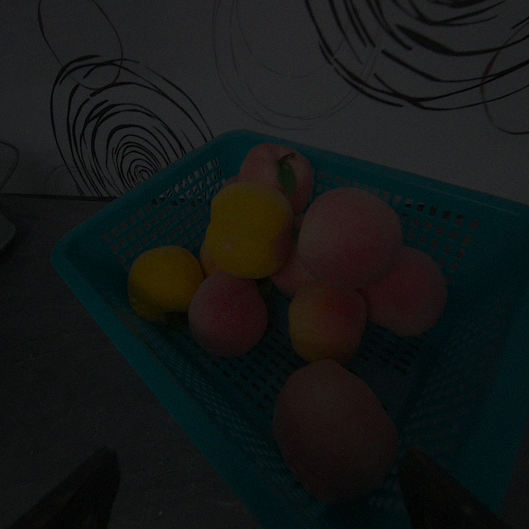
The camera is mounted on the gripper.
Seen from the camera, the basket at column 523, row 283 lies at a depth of 191 mm.
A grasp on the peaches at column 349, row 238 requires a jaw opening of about 69 mm.
